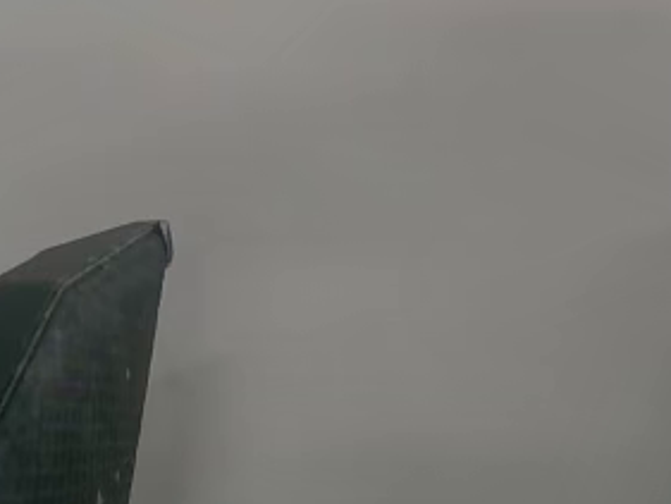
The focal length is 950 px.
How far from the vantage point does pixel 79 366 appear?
77mm

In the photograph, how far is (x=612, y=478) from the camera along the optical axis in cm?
9.8

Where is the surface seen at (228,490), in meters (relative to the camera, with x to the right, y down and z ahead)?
(-0.011, 0.024, 0.099)

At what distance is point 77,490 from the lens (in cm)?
7.6

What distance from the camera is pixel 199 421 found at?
0.103m

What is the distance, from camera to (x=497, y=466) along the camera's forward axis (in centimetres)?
10.1

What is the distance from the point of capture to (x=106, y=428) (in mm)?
83

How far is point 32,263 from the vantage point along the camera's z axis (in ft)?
0.270

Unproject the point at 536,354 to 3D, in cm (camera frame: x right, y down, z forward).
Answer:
(2.2, 1.1, 10.5)

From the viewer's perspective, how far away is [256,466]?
10.1 centimetres

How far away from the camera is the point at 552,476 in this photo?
99 mm

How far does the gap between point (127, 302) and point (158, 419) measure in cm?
1.9

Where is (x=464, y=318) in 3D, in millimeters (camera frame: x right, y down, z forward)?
(15, 7, 107)
